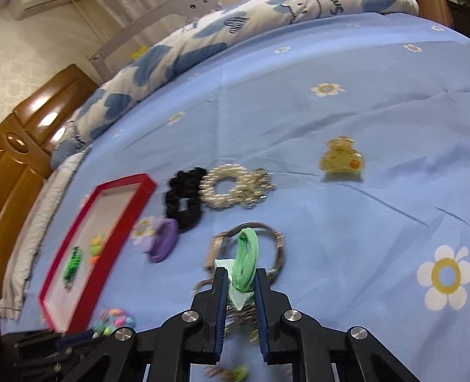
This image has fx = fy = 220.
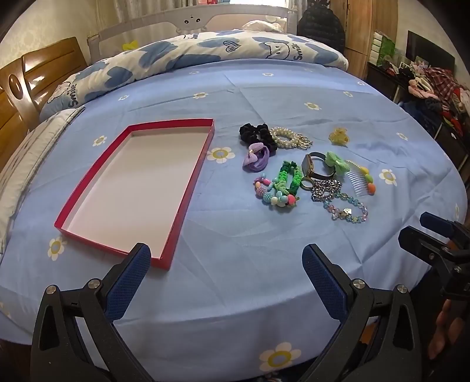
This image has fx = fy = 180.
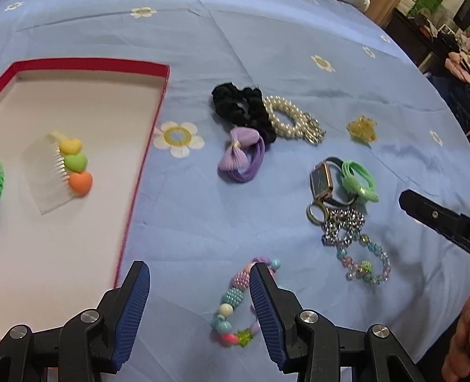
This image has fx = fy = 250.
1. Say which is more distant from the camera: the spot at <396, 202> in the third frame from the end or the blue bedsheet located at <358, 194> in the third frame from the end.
the blue bedsheet located at <358, 194> in the third frame from the end
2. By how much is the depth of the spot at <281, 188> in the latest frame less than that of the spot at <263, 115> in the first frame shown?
8.4 centimetres
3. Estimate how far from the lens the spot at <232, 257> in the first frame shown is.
approx. 18.2 centimetres
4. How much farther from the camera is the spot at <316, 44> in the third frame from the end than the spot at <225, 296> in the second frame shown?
30.2 centimetres
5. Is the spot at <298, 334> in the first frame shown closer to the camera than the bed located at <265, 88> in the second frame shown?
yes
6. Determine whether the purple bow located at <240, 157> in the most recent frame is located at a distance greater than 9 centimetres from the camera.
yes
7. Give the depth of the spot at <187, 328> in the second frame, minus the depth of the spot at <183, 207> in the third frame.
-6.2 centimetres
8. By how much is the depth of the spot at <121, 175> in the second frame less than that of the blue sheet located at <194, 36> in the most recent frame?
4.4 centimetres
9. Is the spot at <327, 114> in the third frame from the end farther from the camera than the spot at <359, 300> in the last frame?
yes
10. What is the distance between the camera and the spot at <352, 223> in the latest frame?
approx. 23.8 centimetres
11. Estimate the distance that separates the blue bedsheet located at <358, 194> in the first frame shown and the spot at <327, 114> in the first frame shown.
approx. 13.8 centimetres
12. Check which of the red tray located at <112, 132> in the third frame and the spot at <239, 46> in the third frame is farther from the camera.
the spot at <239, 46> in the third frame
